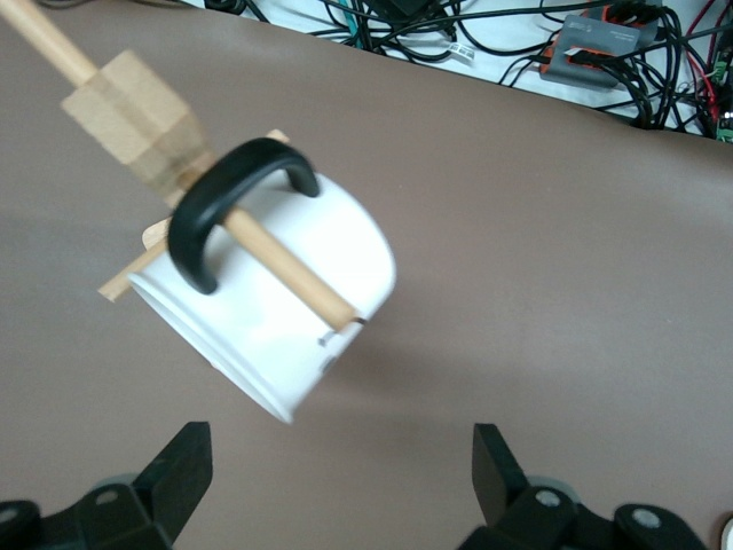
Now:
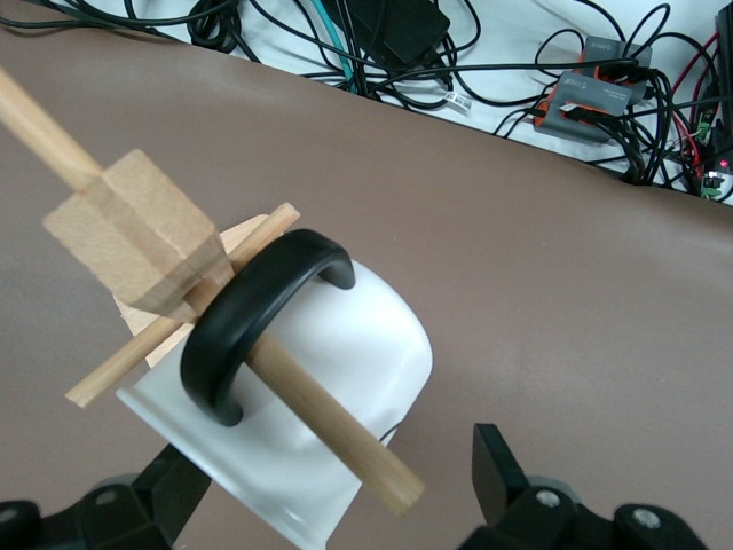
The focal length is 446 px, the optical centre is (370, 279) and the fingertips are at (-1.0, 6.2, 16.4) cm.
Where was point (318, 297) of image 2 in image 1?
[290, 203]
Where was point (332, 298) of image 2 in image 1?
[301, 204]
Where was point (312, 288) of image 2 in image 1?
[285, 196]
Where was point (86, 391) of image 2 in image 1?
[114, 287]
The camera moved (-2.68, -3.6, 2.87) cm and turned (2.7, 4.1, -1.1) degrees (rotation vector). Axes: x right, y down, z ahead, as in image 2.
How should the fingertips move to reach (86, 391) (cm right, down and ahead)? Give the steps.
Match in image 1: (114, 287)
Lens distortion: small
Without the rotation = (114, 287) rotated by (-2.7, -4.1, 1.1) degrees = (69, 303)
Disparity in y = 303 - 391 = -88 px
Pixels from centre = 303 - 279 = 24 px
Depth = (focal length * move down - pixels from centre * move ahead) / disparity = (446 * (-3.6) - 24 * 2.87) / (-88) = (-1605.6 - 68.88) / (-88) = -1674.48 / (-88) = 19.0 cm
Right of the camera = (x - centre x) * depth / focal length = (86 - 370) * 19.0 / 446 = -12.1 cm
Down from the camera = (y - centre y) * depth / focal length = (391 - 279) * 19.0 / 446 = 4.8 cm
Offset = (right, down, depth) - fingertips = (-12.1, 4.8, 19.0) - (-1.0, 6.2, 16.4) = (-11.1, -1.4, 2.6) cm
Between the fingers? no
